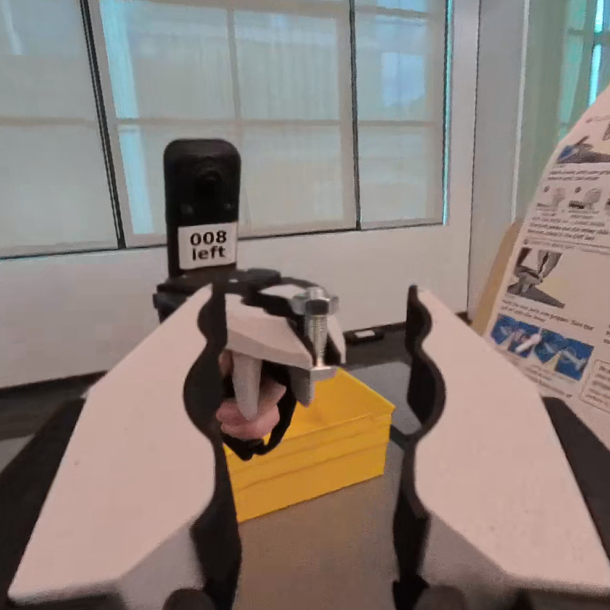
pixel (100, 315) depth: 114.1in.
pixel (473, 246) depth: 147.5in.
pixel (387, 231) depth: 137.9in.
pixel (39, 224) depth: 109.2in.
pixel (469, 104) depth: 138.9in.
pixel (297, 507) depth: 23.3in.
